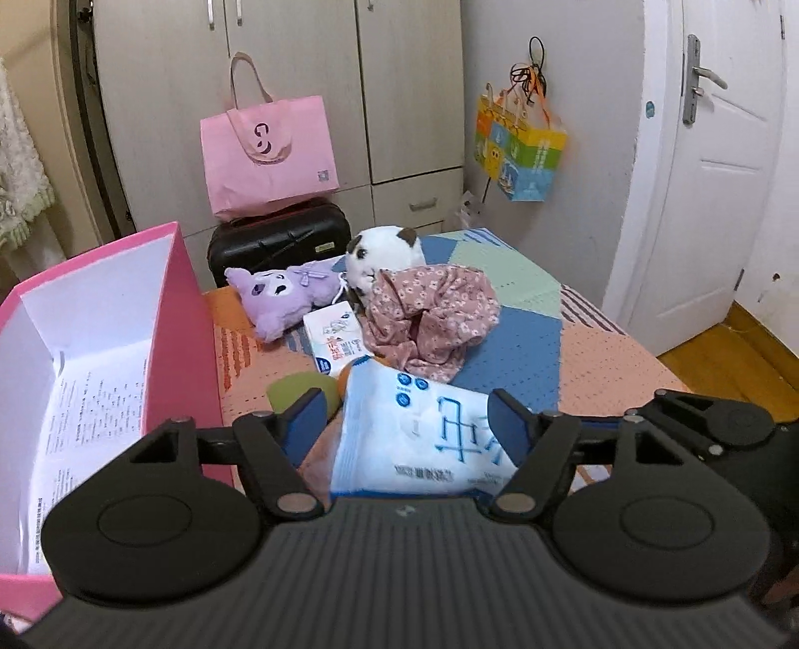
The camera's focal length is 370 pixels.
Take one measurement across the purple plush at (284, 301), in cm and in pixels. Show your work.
True size ≈ 8.3 cm
Edges: (242, 305), (335, 298)
Size in the image = √((335 − 242)² + (305 − 298)²) = 93 px
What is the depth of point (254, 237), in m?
0.788
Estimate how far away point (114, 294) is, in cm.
26.5
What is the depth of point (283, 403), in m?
0.210
